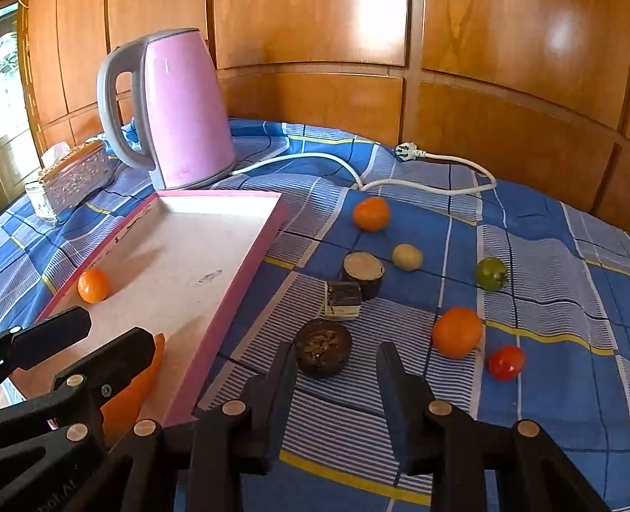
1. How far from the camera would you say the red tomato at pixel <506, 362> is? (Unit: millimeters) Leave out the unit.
175
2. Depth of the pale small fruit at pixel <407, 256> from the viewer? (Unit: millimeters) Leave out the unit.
273
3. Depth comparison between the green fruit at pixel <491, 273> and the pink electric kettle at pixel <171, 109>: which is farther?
pink electric kettle
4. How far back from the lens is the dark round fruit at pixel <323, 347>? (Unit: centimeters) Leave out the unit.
19.1
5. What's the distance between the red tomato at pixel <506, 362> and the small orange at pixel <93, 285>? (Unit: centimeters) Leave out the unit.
36.0
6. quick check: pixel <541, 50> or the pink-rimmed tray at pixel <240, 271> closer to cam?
pink-rimmed tray at pixel <240, 271>
